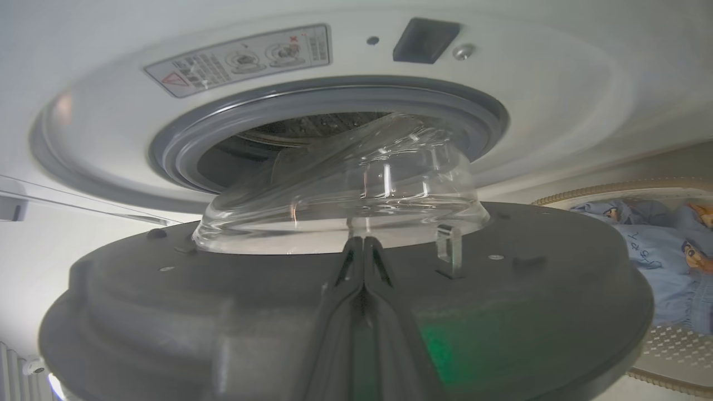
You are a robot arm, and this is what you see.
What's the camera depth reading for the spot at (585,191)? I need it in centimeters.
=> 36.1 cm
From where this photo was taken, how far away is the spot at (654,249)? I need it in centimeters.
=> 30.8 cm
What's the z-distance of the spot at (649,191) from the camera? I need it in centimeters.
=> 29.1 cm
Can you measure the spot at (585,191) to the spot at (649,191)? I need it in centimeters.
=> 7.2 cm
